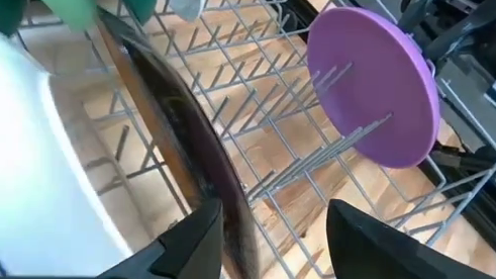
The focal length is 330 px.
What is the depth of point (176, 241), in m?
0.073
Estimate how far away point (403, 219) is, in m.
0.488
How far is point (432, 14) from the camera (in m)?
0.347
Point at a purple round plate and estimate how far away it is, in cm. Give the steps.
Pixel: (386, 85)
Edge pixels: (330, 10), (420, 162)
Apparent span = √((420 − 330)² + (162 − 10)²) = 177 px
Real span ≈ 17.9 cm
Distance from the camera = focal length × real span / apparent span = 330 × 17.9 / 177 = 33.4 cm
